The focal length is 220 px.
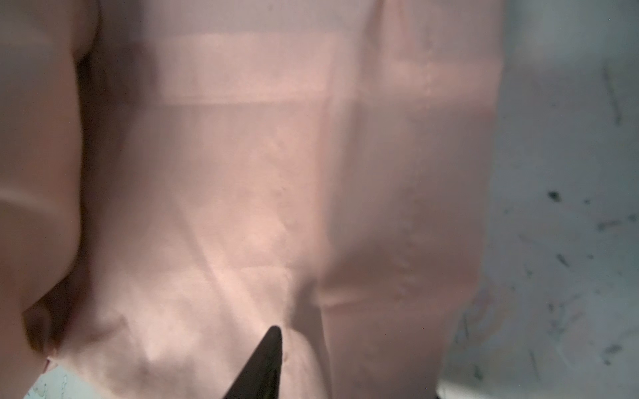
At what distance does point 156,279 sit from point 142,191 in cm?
4.3

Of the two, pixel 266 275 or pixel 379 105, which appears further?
pixel 266 275

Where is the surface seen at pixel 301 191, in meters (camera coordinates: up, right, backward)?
(0.005, -0.009, -0.093)

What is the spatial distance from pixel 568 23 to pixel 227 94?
0.118 meters

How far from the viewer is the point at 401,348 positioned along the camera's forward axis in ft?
0.294

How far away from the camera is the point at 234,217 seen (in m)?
0.103

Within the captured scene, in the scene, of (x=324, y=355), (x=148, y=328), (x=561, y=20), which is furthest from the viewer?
(x=148, y=328)

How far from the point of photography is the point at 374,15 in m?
0.076

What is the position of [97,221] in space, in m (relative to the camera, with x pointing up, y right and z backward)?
(-0.008, -0.123, -0.122)

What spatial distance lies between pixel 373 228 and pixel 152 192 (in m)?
0.109

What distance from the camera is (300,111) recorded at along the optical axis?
87 millimetres

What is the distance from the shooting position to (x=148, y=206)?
11.3 cm

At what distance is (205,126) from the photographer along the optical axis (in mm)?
100

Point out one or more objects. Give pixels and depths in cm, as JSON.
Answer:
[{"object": "pink cloth", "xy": [242, 173], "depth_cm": 9.9}]

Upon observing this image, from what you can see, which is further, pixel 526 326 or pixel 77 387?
pixel 77 387

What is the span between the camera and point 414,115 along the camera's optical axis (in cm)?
7.7

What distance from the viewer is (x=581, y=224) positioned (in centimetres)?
7.2

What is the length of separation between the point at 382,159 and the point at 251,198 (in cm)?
5.7
